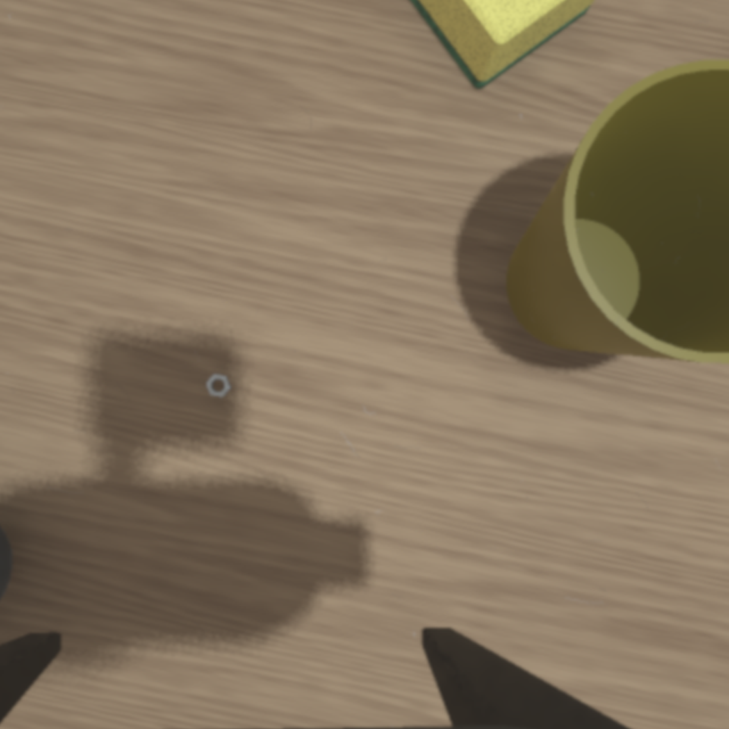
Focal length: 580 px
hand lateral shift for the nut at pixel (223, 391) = 24 millimeters to the left
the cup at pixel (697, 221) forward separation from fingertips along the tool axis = 87 millimeters
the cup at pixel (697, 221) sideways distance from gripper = 169 millimeters to the right
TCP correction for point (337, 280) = 29 millimeters to the right / 115 millimeters up
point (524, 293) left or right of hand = Right
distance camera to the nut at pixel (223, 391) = 272 millimeters
